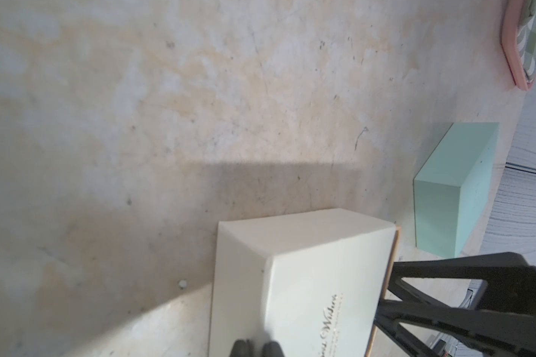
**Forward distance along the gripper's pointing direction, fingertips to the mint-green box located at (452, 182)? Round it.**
5 inches.

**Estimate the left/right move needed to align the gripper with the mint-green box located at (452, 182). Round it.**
Right by 7 inches.

